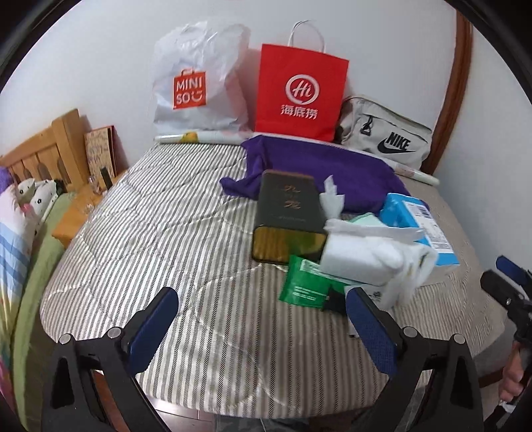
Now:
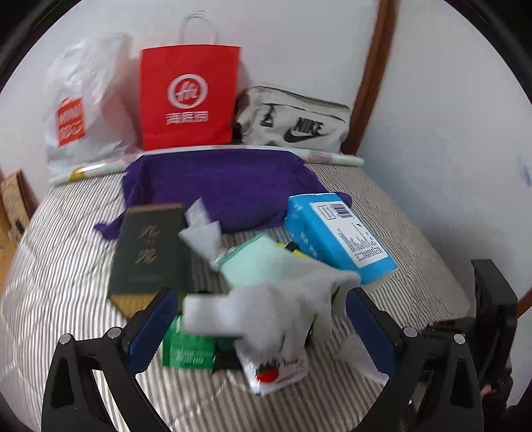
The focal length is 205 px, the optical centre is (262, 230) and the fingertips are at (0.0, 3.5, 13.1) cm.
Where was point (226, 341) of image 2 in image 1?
[339, 285]
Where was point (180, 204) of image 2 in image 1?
[312, 177]
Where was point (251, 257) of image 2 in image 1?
[368, 223]
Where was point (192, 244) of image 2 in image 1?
[325, 206]
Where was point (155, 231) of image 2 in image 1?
[297, 190]
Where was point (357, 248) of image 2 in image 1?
[434, 240]
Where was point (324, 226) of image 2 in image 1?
[412, 219]
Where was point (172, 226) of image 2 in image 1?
[309, 190]
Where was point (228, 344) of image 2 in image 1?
[341, 288]
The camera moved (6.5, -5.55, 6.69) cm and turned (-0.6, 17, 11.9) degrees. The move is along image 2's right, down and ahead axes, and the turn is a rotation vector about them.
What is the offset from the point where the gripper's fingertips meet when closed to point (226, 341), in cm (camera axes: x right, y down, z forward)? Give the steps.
Match in image 1: (339, 285)
Lens distortion: too large to triangulate
Depth by eye ≈ 17.1 cm
Right of the camera ≈ -3.4 cm
Down from the camera ≈ 10.5 cm
From the fingertips = (right, down, depth) − fingertips = (-3.4, 10.5, 17.1) − (0.0, 3.5, 13.1) = (-3.4, 7.0, 4.0) cm
If I closed now, would that point be between the fingertips? no
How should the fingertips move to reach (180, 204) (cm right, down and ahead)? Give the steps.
Match in image 1: (312, 177)
Lens distortion: too large to triangulate
Depth by eye ≈ 22.8 cm
Right of the camera ≈ -9.7 cm
Down from the camera ≈ -3.0 cm
From the fingertips = (right, down, depth) − fingertips = (-9.7, -3.0, 22.8) − (0.0, 3.5, 13.1) = (-9.7, -6.5, 9.7) cm
If I closed now, would that point be between the fingertips? no
